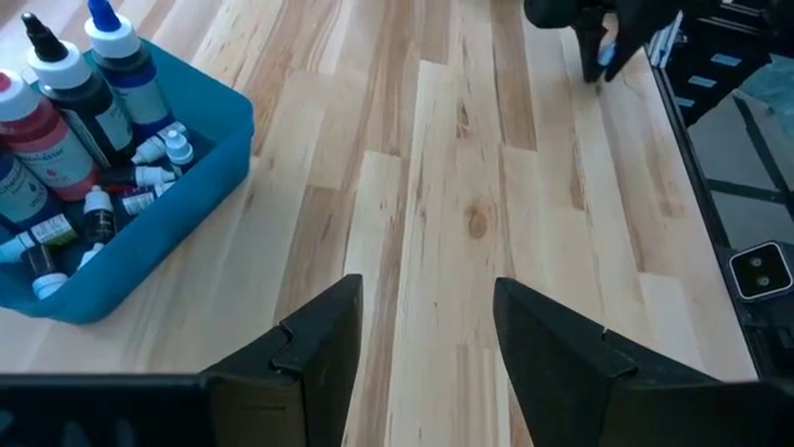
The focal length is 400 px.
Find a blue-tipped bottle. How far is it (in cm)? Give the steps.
Position in the image: (122, 57)
Edges: (105, 76), (148, 53)
Size in pixels = sqrt((148 - 105)**2 + (76 - 53)**2) = 49 px
Real size ~ 3.2 cm
Distance from the camera = focal length * real size / size in pixels = 400 * 3.2 / 49 = 26.1 cm
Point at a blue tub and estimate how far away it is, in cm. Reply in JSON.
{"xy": [214, 109], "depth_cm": 31.5}
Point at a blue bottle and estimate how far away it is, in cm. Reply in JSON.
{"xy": [29, 204], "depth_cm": 25.8}
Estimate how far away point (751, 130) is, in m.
2.109
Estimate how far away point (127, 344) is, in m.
0.264
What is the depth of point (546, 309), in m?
0.086
